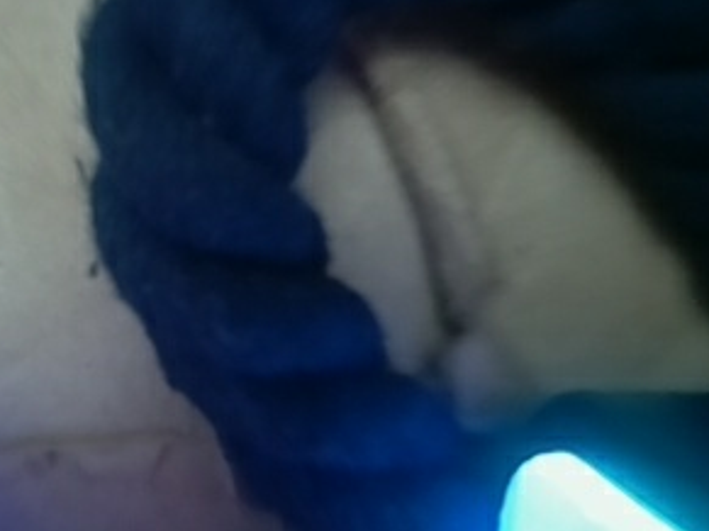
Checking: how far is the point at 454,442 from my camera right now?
I'd estimate 3 inches.

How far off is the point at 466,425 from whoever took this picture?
Somewhere near 3 inches.

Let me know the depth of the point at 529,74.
Depth: 3 inches.

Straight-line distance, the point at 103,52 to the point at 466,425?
Just about 2 inches.

